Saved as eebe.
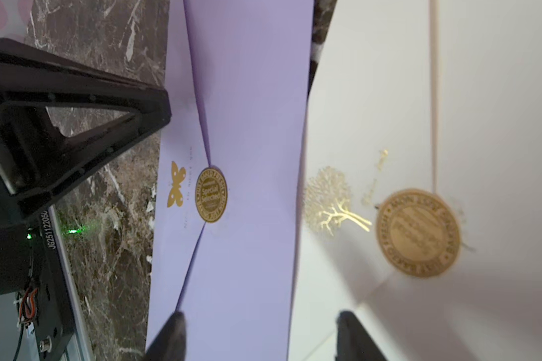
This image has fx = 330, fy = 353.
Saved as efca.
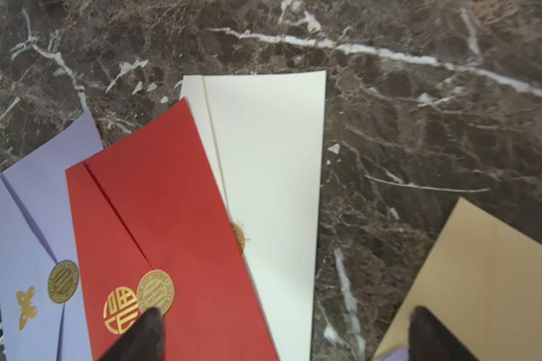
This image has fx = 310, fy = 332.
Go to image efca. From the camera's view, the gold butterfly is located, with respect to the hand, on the left.
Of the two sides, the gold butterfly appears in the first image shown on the left.
